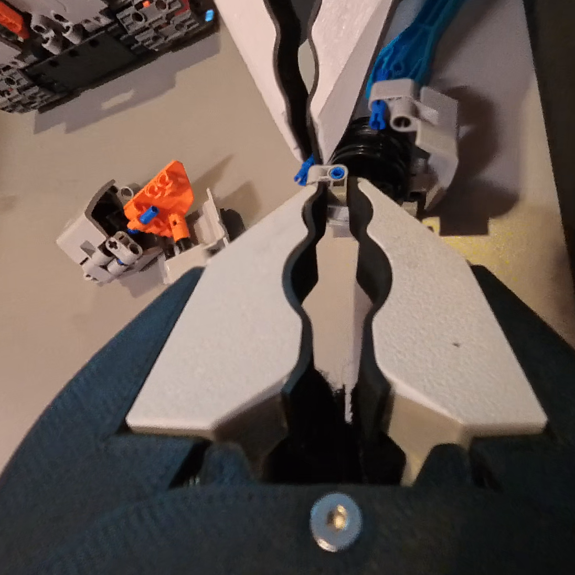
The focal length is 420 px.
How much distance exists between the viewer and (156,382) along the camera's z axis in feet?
0.248

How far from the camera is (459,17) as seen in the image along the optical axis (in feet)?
0.562

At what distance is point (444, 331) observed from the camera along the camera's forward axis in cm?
7.7

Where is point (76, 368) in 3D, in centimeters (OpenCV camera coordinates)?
(-10.7, 3.9, 24.7)

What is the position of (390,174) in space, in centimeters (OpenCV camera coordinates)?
(3.8, -4.1, 14.3)

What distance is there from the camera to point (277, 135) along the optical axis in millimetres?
210

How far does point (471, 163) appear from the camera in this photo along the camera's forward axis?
0.161m

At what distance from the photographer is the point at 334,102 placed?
0.136 meters

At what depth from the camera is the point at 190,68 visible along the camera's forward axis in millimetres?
248

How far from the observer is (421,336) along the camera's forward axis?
0.077 metres

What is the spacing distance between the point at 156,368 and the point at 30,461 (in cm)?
2.0

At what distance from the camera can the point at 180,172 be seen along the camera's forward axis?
0.665ft

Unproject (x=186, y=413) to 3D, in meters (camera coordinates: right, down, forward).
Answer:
(-0.015, 0.018, 0.071)
